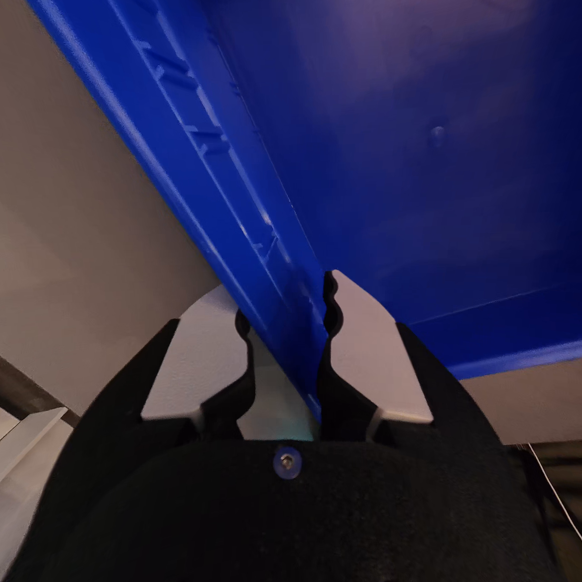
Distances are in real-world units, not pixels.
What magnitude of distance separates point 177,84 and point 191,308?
0.081 meters

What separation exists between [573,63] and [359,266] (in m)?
0.143

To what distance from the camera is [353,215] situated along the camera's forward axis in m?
0.167

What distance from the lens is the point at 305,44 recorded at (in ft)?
0.412

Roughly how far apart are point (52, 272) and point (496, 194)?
351 millimetres

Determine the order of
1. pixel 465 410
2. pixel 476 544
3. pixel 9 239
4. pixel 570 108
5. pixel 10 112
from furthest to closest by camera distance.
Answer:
pixel 9 239 → pixel 10 112 → pixel 570 108 → pixel 465 410 → pixel 476 544

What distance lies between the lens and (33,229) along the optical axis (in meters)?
0.197

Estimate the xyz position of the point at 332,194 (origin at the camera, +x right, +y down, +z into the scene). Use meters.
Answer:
(0.028, -0.064, 0.162)

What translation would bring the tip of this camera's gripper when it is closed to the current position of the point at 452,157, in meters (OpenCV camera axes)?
(0.097, -0.070, 0.001)

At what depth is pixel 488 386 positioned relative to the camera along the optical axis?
0.241 m

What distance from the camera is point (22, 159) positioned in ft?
0.553

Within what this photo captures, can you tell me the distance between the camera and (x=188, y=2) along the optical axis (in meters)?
0.108

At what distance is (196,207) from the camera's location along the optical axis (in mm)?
79

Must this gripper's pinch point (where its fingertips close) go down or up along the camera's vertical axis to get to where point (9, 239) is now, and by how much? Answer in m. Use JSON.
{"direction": "up", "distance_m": 0.034}

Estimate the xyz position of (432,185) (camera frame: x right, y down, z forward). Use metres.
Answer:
(0.089, -0.067, 0.153)

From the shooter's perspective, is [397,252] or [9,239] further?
[9,239]

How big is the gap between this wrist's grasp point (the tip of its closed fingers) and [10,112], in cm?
20.5

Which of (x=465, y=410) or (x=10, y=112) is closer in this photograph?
(x=465, y=410)

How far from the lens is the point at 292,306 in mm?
126

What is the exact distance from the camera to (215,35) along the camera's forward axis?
12.5cm

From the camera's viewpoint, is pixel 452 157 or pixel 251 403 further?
pixel 452 157

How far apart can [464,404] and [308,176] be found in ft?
0.470

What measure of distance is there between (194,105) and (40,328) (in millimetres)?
303

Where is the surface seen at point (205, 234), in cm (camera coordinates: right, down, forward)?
(-2.8, -1.8, 8.0)

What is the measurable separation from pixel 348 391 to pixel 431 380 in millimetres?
25

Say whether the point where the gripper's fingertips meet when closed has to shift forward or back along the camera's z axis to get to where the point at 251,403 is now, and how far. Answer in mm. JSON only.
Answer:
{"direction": "back", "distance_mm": 68}

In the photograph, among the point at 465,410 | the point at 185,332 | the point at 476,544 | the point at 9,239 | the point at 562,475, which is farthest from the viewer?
the point at 562,475
